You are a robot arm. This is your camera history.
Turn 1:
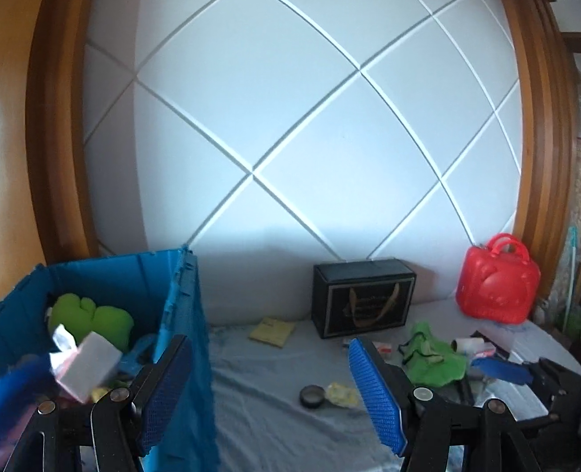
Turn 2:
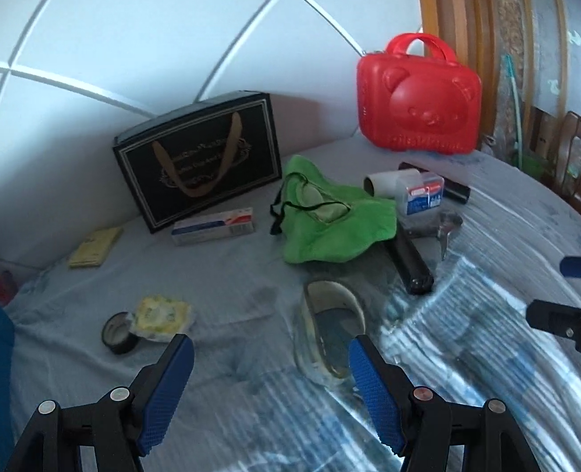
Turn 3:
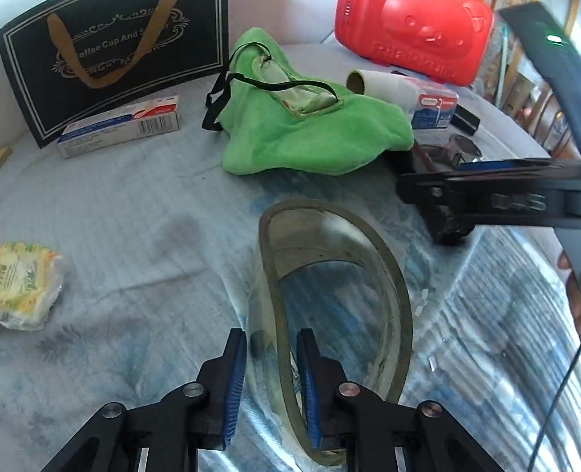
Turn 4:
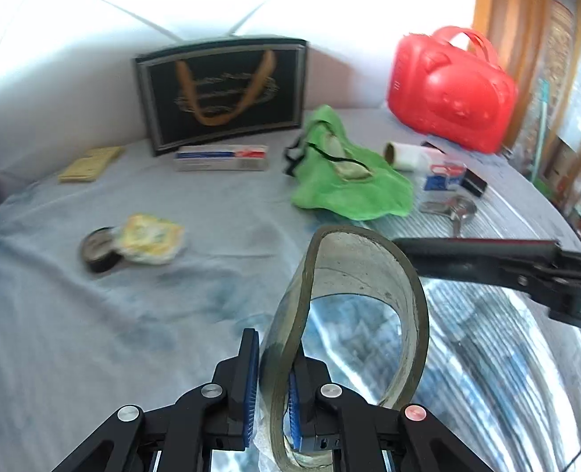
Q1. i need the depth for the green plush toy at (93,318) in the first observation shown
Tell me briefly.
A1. Depth: 461 mm.

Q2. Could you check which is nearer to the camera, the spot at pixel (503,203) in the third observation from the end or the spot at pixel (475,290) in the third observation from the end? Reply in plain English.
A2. The spot at pixel (475,290) in the third observation from the end, by the look of it.

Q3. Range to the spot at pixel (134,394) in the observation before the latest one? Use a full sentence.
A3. The spot at pixel (134,394) in the observation before the latest one sits about 104 mm away.

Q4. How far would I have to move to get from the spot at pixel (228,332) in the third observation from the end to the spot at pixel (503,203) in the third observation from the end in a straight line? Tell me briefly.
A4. Roughly 548 mm in a straight line.

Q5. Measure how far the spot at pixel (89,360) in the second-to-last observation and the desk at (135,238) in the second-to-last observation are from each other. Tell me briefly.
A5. 84 mm

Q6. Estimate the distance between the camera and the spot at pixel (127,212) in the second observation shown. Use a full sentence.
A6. The spot at pixel (127,212) in the second observation shown sits about 518 mm away.

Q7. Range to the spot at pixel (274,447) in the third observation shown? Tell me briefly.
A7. The depth is 100 mm.

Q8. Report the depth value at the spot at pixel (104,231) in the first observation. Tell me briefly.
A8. Estimated at 631 mm.

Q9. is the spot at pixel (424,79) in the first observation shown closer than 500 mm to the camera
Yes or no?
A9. No.

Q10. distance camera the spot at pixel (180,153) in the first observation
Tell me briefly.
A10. I'd say 625 mm.

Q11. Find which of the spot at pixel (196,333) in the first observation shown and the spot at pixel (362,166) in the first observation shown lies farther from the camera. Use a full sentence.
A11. That would be the spot at pixel (362,166) in the first observation shown.

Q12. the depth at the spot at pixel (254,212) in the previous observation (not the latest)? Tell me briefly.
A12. Around 180 mm.

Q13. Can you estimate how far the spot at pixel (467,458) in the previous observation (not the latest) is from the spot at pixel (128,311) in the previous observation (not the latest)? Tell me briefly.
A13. Looks like 163 mm.

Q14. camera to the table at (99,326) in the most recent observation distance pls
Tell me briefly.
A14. It's about 205 mm away.

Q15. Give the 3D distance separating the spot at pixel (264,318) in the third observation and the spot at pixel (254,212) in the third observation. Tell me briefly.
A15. Looks like 87 mm.

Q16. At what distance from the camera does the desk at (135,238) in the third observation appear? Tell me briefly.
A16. 159 mm, roughly.

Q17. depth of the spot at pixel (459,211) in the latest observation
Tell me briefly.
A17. About 342 mm from the camera.

